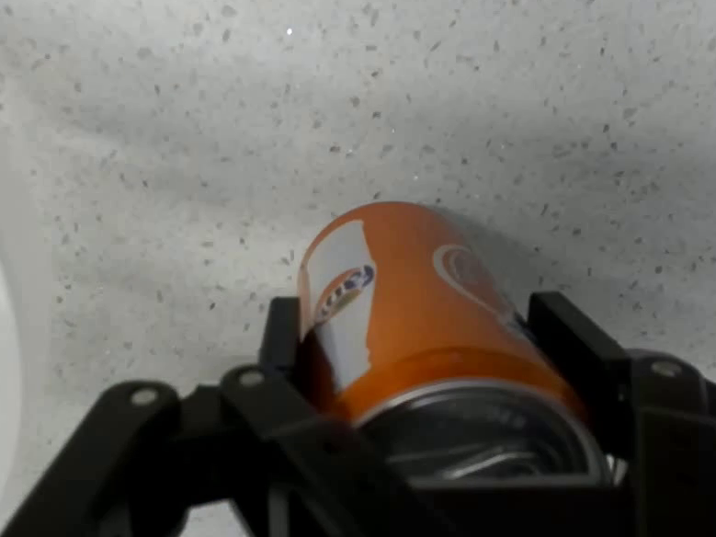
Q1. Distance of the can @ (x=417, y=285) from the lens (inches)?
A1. 6.0 in.

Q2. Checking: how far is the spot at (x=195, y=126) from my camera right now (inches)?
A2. The spot at (x=195, y=126) sits about 7.8 in away.

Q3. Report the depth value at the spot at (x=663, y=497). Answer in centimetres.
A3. About 8.5 cm.

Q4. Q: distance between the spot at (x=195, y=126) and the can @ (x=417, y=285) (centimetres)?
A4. I get 9.0 cm.

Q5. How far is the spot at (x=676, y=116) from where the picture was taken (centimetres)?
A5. About 22.0 cm.

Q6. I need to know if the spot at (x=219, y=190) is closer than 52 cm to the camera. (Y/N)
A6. Y

